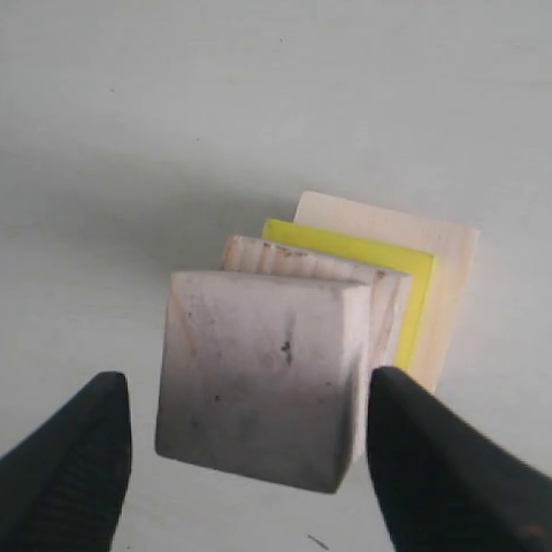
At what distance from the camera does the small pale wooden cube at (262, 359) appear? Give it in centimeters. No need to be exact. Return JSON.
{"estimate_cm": 12}
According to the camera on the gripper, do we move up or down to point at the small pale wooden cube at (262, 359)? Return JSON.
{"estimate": "up"}
